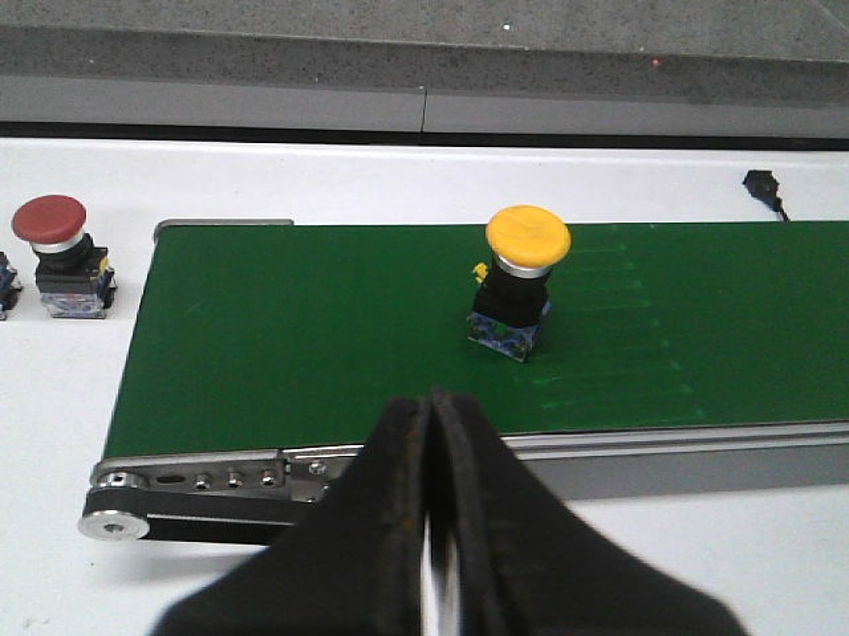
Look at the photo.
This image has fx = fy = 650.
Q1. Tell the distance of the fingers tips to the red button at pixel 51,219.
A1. 0.340 m

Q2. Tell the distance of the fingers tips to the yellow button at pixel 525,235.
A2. 0.200 m

